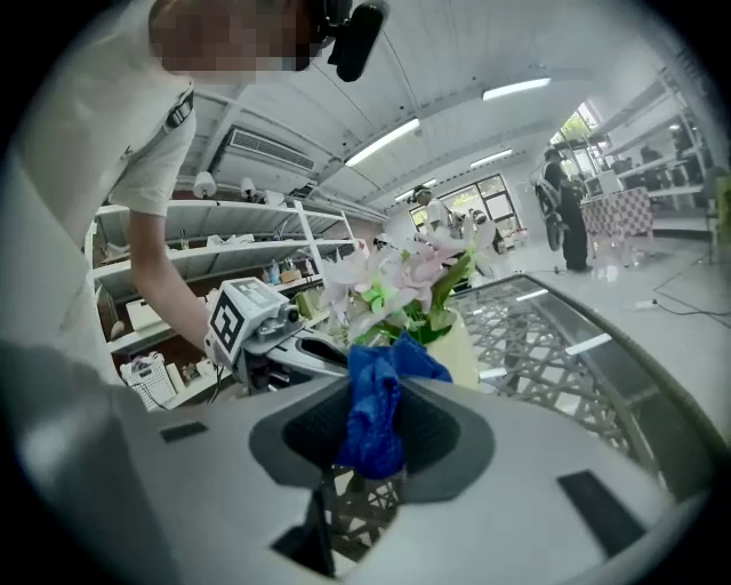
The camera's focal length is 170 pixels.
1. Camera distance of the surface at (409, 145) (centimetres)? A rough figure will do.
About 273 centimetres
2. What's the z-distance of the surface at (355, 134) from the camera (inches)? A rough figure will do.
About 83 inches
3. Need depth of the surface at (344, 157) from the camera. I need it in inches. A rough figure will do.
About 100 inches
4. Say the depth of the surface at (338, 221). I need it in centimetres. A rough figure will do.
About 274 centimetres
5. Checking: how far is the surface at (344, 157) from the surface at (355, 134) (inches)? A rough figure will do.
About 20 inches
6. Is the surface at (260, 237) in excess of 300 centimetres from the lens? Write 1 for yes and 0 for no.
0
